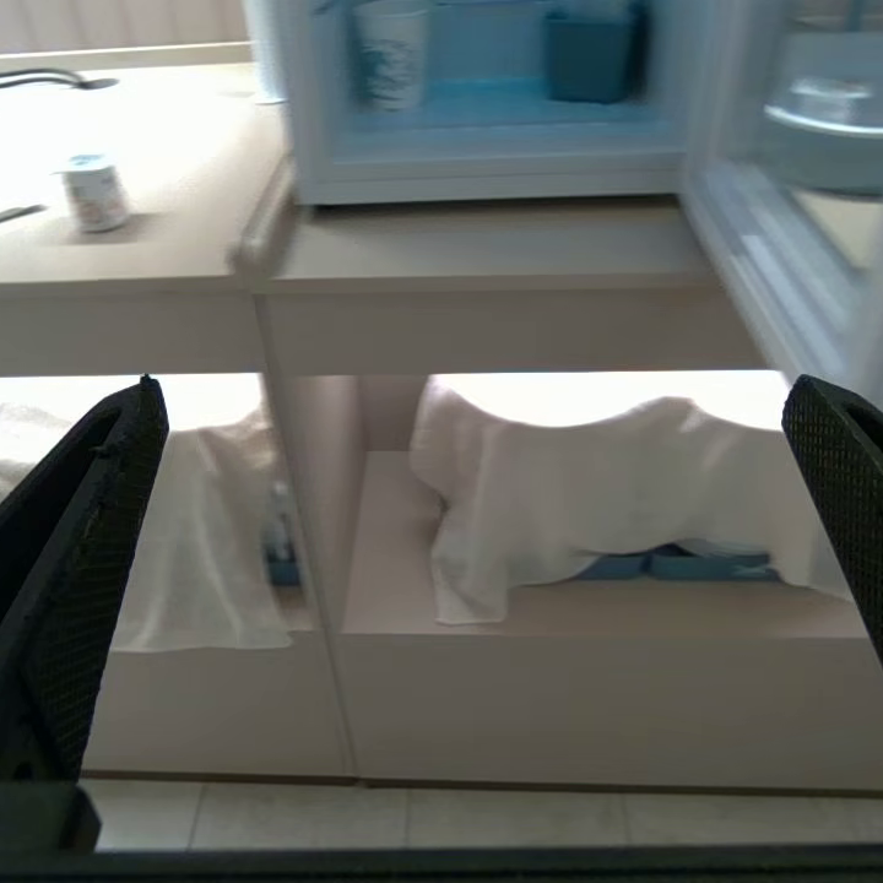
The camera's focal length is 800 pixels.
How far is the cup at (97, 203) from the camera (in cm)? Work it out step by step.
True size: about 6.8 cm
Edges: (81, 154), (106, 230)
Size in pixels = sqrt((106 - 81)^2 + (230 - 154)^2) = 80 px
Distance = focal length * true size / size in pixels = 800 * 6.8 / 80 = 68.0 cm
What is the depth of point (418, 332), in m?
0.678
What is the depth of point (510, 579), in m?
0.993
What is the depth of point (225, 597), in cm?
97.3
